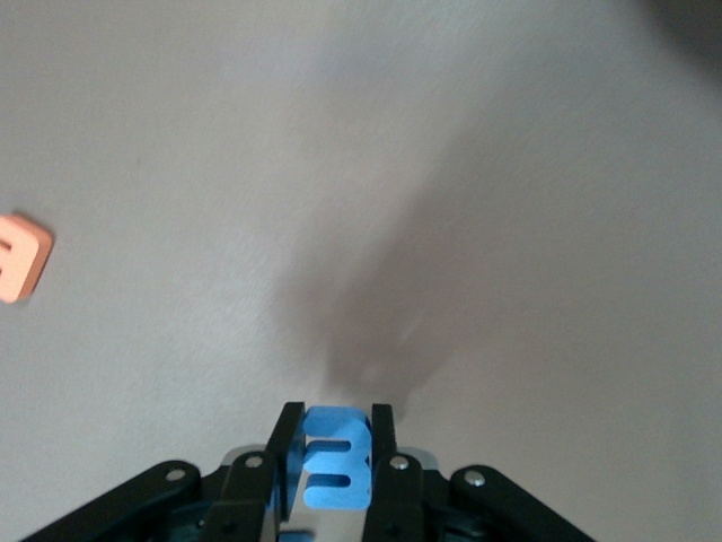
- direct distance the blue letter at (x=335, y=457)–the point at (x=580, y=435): 4.4 inches.
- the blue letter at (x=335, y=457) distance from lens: 5.7 inches.
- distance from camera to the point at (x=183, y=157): 6.6 inches.
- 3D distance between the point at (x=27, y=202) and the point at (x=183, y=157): 2.7 inches.
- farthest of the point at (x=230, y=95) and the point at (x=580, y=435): The point at (x=580, y=435).
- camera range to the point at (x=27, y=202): 6.8 inches.
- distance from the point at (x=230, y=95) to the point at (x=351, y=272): 3.2 inches.
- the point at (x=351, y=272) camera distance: 6.9 inches.
